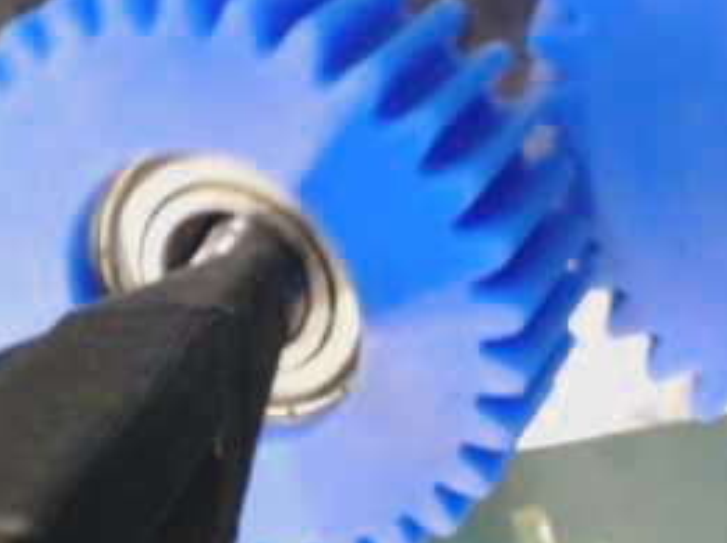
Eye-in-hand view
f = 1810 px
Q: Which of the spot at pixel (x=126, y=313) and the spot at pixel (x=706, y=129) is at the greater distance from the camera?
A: spot at pixel (x=706, y=129)
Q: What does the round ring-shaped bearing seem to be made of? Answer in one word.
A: Metal
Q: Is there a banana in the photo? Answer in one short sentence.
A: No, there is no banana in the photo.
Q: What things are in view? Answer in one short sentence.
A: There are two blue toothed gears, a round silvery bearing, a black tapered object, a white patch and a grey-green surface.
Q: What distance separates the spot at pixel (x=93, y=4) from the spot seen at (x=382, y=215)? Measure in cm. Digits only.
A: 3.3
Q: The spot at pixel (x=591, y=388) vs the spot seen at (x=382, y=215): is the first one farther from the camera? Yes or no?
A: yes
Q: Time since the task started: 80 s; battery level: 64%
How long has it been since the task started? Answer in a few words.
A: 80 seconds
